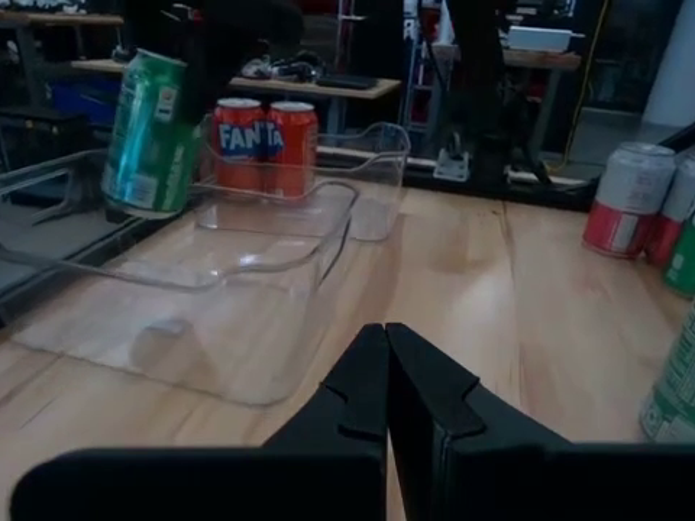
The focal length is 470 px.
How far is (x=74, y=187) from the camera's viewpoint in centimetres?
40.1

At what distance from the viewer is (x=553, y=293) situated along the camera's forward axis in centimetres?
46.9

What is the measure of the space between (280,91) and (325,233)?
2316 mm

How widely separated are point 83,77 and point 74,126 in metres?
0.86

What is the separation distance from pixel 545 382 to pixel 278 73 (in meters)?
2.73

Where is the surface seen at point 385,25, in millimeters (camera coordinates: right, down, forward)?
(282, -1741, 3484)

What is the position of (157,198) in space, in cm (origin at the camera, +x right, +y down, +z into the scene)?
(-15.0, -4.8, 36.6)

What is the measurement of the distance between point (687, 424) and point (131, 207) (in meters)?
0.40

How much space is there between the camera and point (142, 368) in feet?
1.06

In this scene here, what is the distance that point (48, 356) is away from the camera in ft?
1.07

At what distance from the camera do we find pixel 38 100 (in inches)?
123.16

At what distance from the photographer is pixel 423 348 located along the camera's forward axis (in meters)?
0.09

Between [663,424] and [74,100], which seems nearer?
[663,424]

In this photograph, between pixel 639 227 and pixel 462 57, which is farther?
pixel 462 57

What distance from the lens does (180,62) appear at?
1.107 feet

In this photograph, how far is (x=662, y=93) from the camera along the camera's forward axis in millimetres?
4412

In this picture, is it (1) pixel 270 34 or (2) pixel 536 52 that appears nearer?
(1) pixel 270 34
